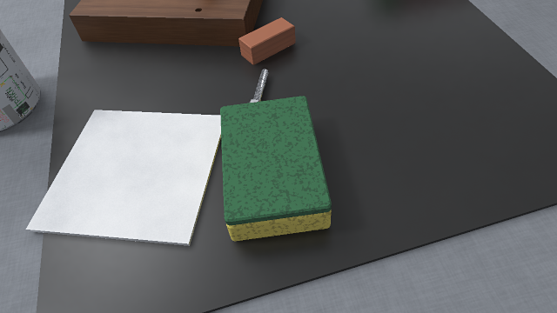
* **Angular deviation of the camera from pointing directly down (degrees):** 39
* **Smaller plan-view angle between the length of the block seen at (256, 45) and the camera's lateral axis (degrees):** 37
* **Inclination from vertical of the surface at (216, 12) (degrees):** 90
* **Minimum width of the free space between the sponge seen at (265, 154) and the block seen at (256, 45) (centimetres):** 6.9
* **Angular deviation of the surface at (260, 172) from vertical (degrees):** 90
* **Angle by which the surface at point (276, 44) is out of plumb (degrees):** 0
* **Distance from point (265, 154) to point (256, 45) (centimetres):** 12.0
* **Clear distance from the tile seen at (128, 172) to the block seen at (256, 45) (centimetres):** 6.2
